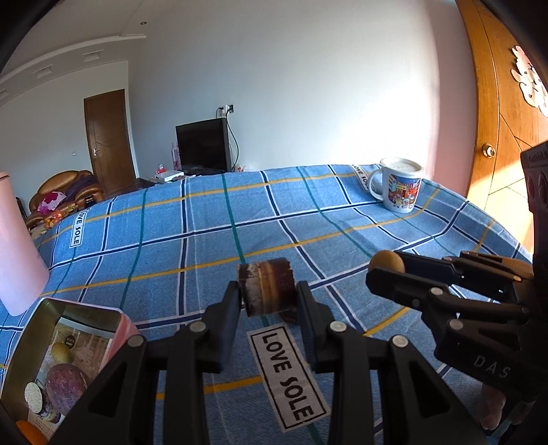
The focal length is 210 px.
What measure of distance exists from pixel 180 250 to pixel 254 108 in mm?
1407

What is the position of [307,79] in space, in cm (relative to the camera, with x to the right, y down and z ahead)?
(23.7, -93.2, 99.1)

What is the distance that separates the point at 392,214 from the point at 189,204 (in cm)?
38.2

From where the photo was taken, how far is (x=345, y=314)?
0.180 m

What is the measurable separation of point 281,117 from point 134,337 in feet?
4.722

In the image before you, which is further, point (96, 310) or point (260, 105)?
point (260, 105)

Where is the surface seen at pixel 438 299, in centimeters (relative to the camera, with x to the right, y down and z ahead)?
(8.1, 3.1, 7.1)

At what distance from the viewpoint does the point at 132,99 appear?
265.6 cm

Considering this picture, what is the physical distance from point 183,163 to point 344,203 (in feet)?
6.391

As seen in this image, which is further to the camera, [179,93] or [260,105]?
[179,93]

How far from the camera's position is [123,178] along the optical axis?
3368 millimetres

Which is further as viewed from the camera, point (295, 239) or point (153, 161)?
point (153, 161)

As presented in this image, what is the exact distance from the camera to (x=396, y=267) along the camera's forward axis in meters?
0.117

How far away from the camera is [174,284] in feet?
0.728

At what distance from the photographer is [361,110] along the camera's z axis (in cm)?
91.0

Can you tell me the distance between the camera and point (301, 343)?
159mm

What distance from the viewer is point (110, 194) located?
3.206 meters

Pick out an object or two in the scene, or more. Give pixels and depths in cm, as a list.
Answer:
- blue checked cloth (191, 239): 30.0 cm
